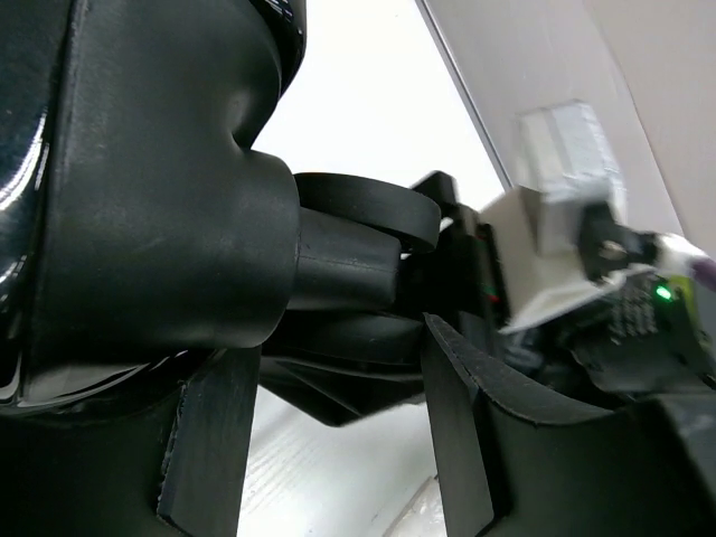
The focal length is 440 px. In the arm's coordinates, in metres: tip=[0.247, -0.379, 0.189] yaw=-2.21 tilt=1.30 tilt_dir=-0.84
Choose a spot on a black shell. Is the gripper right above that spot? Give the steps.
Black shell: pixel (134, 200)
Where the gripper would land: (344, 318)
Offset right in the picture ≈ -0.075 m
Offset up in the picture ≈ 0.000 m
Picture right, in the arm's axes = (cos(yaw), sin(yaw)) = (cos(-2.21), sin(-2.21)) = (-0.597, -0.803)
Picture up, in the arm's axes = (-sin(yaw), cos(yaw)) = (0.803, -0.597)
Move = offset right · picture right + offset up · picture up = -0.075 · (-0.597, -0.803) + 0.000 · (0.803, -0.597) = (0.045, 0.060) m
Goal = tip + move = (0.247, -0.379) + (0.045, 0.060) = (0.292, -0.319) m
Length of the move = √(0.045² + 0.060²) = 0.075 m
Lined up (within 0.02 m)? 0.075 ≥ 0.02, so no
